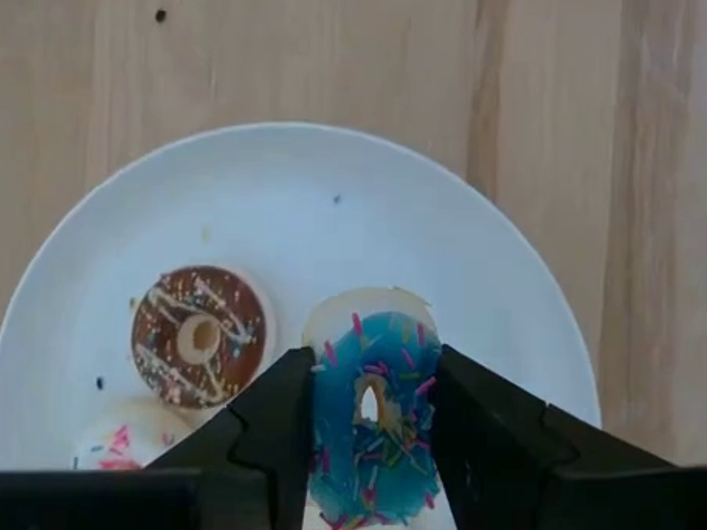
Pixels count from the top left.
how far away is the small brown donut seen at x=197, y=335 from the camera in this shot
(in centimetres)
15.6 centimetres from the camera.
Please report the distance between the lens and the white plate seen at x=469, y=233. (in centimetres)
That's 16.1 centimetres.
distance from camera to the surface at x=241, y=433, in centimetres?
Estimated at 6.7 centimetres.
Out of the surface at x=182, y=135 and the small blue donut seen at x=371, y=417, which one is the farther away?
The surface at x=182, y=135, by depth.
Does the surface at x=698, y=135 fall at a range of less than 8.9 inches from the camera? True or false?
True.
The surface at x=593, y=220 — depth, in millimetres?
The camera is 174 millimetres from the surface at x=593, y=220.
